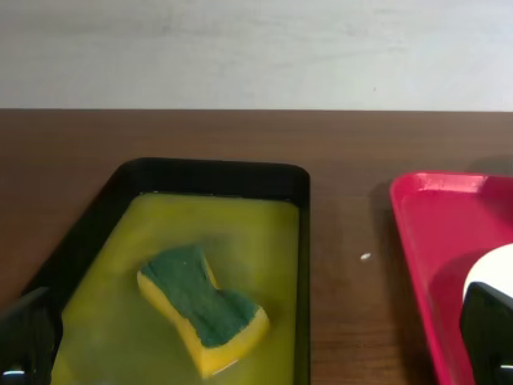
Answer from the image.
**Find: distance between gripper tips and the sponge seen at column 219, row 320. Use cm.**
18.0 cm

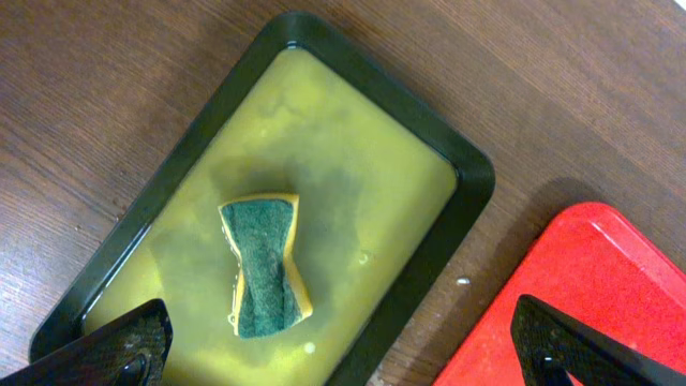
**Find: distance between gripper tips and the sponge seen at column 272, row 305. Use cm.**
14.9 cm

